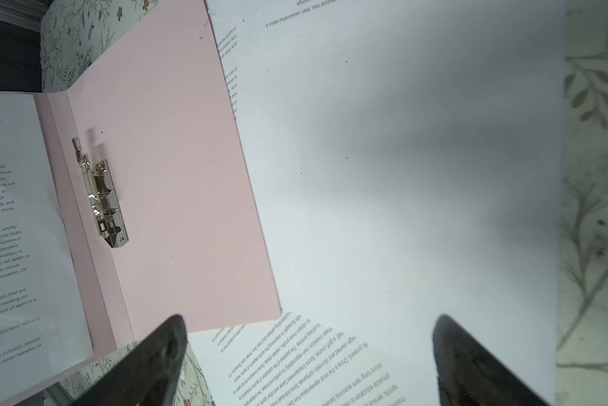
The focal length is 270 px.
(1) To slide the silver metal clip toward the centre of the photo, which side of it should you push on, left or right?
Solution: left
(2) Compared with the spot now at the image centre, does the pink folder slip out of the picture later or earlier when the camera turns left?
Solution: later
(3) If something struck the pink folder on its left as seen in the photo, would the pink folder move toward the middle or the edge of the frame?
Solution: the middle
